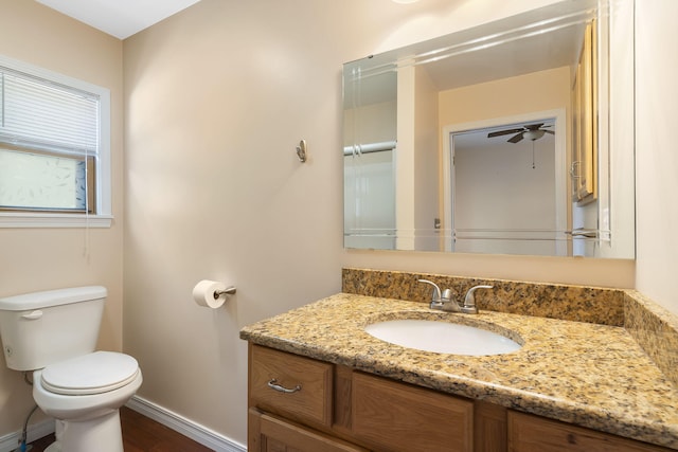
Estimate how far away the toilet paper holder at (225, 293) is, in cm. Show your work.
Opposite edges: (213, 295), (236, 289)
Physical size ≈ 12.0 cm
Size in the image = √((236 - 213)² + (295 - 289)²) = 24 px
Focal length ≈ 340 px
Depth = focal length × physical size / size in the image = 340 × 12.0 / 24 = 170.0 cm
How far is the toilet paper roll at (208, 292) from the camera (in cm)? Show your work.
Opposite edges: (192, 297), (225, 297)
Physical size ≈ 16.4 cm
Size in the image = 225 - 192 = 33 px
Depth = focal length × physical size / size in the image = 340 × 16.4 / 33 = 169.0 cm
